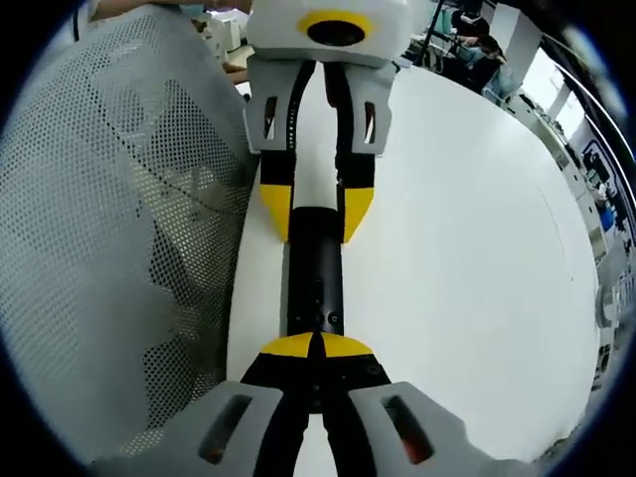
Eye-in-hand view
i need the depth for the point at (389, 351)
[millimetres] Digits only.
133

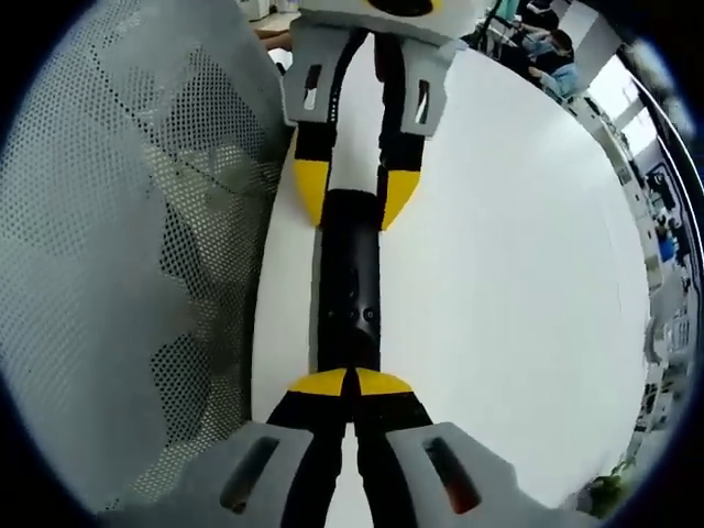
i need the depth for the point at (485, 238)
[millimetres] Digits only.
178

